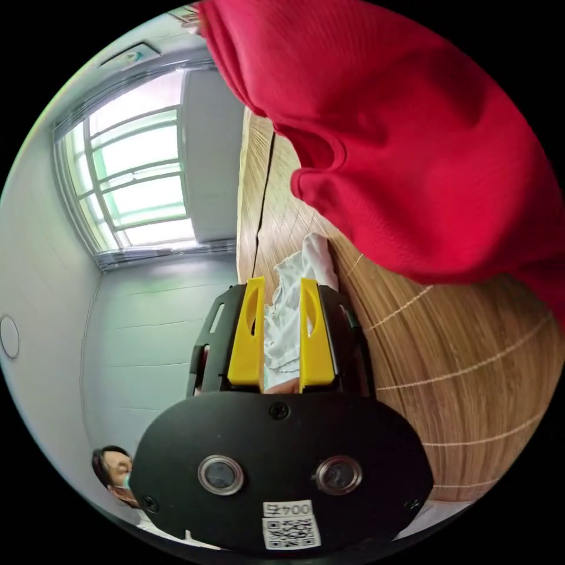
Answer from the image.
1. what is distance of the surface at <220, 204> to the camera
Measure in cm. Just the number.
230.9
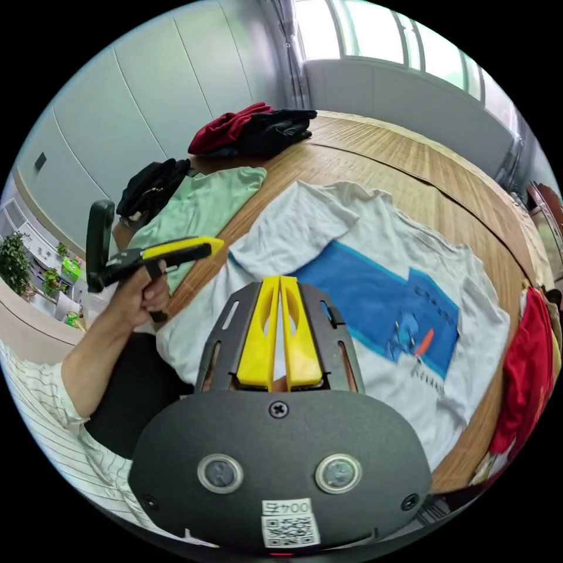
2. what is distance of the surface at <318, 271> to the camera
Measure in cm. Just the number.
31.2
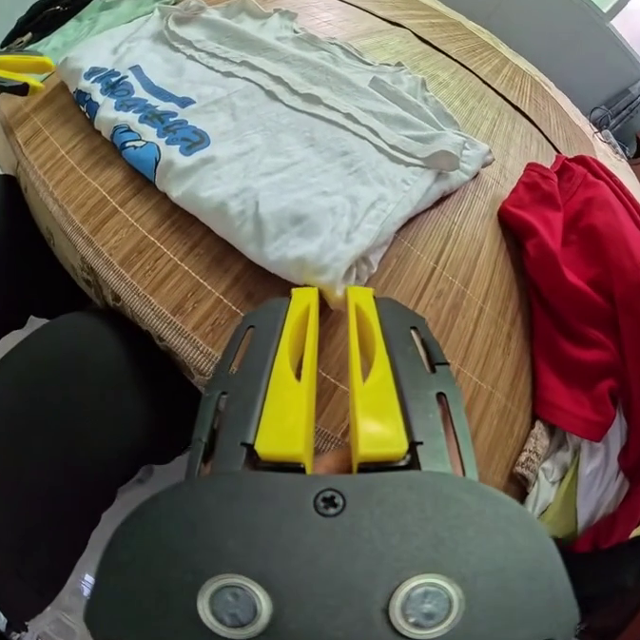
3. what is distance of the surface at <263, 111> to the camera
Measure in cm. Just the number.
25.6
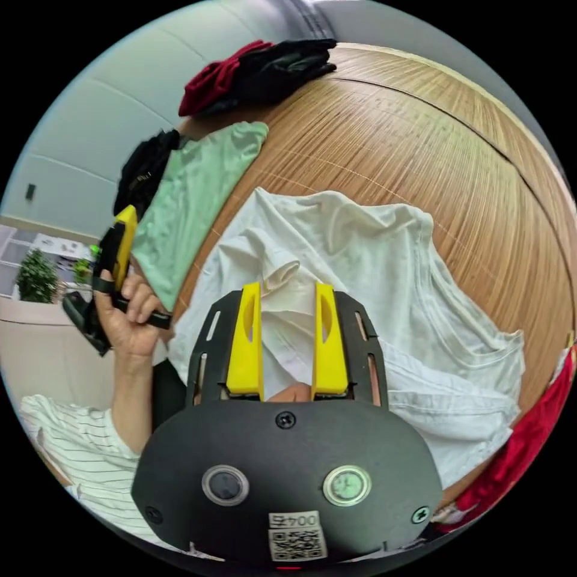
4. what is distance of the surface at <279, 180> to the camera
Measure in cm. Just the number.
33.0
